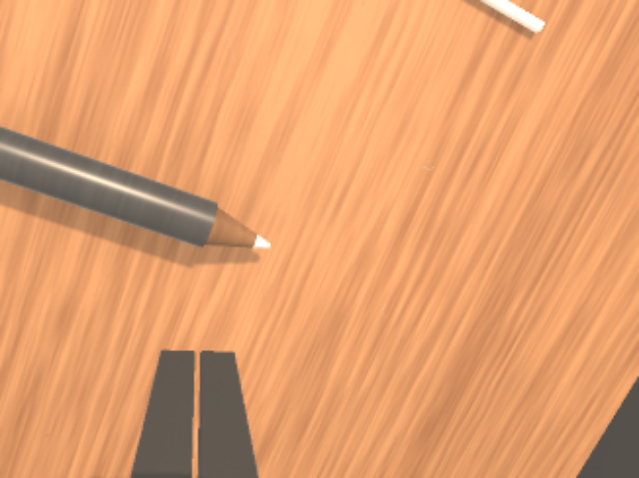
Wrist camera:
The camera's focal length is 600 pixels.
Question: what depth is the surface at column 48, row 355 at
Report lengths in inches. Number only.
Answer: 7.8

Question: Tell which is farther away: the marker @ column 69, row 177 or the surface at column 477, row 343.
Answer: surface at column 477, row 343

Question: how far is the marker @ column 69, row 177 from the surface at column 48, row 355 in real life
Report lengths in inches. Number only.
Answer: 2.7

